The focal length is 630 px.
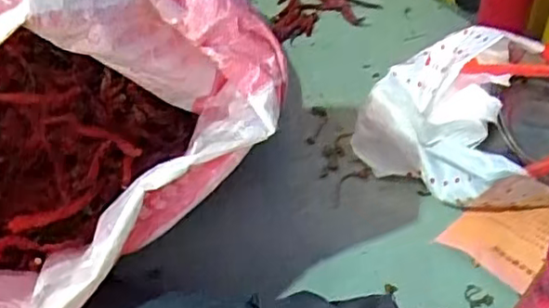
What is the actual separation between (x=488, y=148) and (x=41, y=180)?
1.502 ft

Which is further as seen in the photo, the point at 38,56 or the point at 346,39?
the point at 346,39

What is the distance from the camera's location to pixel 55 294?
18.41 inches

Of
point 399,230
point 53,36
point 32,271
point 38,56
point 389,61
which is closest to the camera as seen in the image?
point 53,36

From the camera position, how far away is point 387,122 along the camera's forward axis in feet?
2.431

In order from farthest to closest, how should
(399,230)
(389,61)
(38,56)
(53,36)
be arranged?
1. (389,61)
2. (399,230)
3. (38,56)
4. (53,36)

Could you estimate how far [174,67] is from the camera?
52.2 cm

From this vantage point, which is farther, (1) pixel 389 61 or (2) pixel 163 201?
(1) pixel 389 61

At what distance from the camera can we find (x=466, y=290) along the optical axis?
0.634m

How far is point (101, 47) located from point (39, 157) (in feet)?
0.636

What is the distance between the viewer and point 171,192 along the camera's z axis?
0.524m

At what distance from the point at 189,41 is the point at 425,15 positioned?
61.8cm

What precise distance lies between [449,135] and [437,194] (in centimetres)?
8.1

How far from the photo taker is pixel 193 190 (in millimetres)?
528

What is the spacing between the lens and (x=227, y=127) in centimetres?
50.2

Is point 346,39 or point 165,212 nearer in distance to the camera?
point 165,212

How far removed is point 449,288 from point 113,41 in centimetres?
40.7

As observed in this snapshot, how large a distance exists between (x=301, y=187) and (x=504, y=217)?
0.226 metres

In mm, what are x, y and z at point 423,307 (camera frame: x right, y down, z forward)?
(147, 153, 625)

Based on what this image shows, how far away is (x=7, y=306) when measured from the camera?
497 mm

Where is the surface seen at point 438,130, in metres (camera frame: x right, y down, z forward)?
(0.170, -0.024, 0.662)

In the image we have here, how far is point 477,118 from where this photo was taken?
2.131 ft

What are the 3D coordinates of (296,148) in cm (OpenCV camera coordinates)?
(2.8, -0.6, 79.0)
